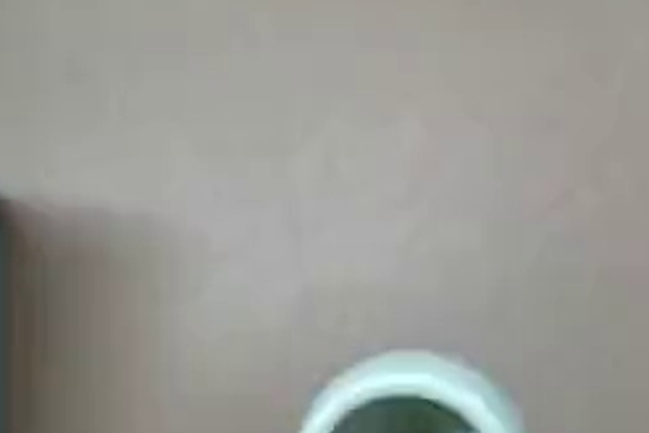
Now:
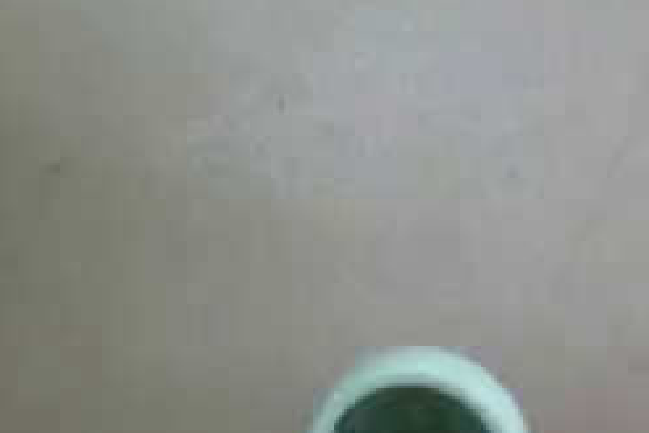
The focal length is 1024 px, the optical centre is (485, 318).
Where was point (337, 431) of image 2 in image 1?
moved
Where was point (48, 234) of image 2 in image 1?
out of view
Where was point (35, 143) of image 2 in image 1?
out of view
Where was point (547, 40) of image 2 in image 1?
out of view
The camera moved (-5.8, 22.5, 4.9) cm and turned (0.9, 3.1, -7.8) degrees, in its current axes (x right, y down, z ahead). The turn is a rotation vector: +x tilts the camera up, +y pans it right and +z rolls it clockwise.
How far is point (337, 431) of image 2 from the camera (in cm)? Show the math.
In image 1: it moved, so can't triangulate
Depth ~ 13.1 cm
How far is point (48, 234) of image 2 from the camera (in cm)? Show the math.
In image 1: out of view, so can't triangulate
Depth ~ 25.0 cm
